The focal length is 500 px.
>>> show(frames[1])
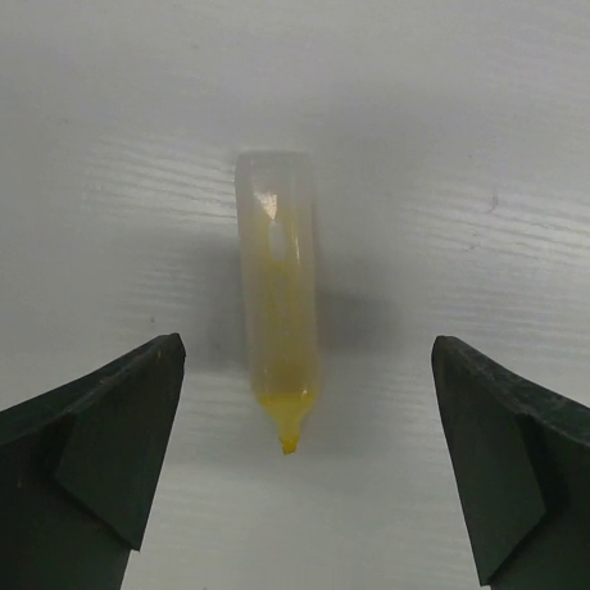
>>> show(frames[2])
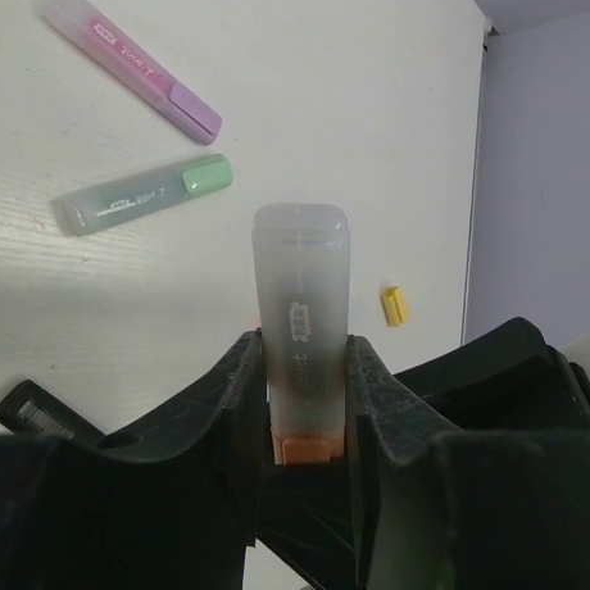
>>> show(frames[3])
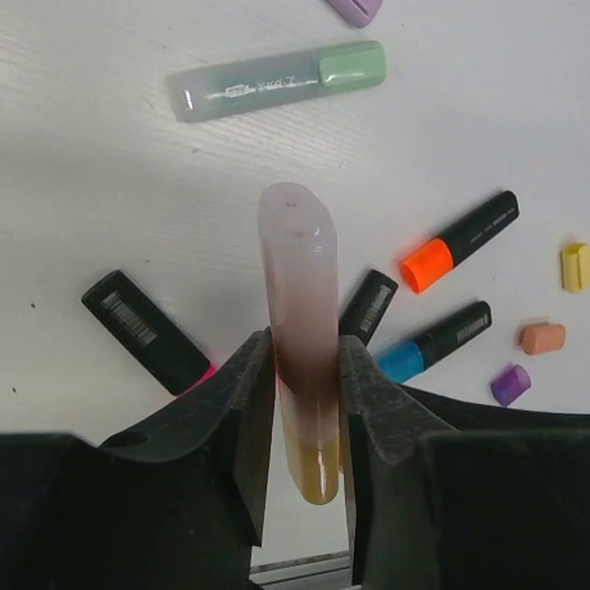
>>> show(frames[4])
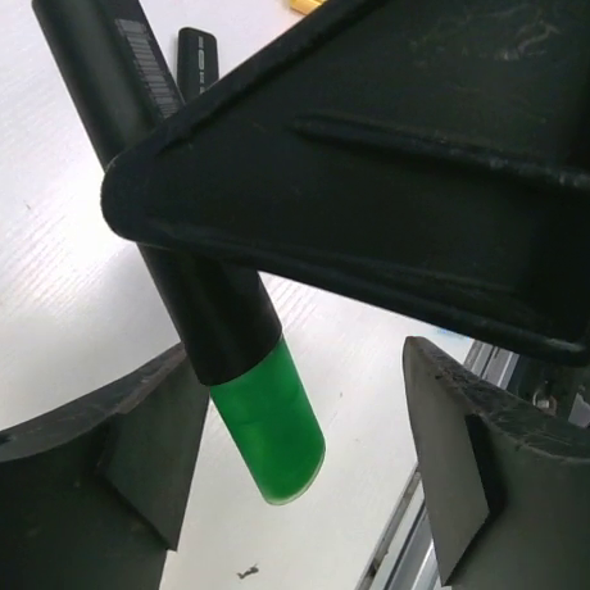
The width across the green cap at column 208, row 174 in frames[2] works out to 2.2 cm.
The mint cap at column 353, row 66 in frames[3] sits 26.8 cm from the camera.
